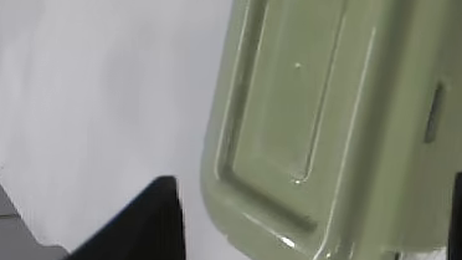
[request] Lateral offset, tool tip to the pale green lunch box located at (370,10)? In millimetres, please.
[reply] Right: 19 mm
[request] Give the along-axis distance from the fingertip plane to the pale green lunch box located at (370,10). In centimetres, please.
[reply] 7.6 cm
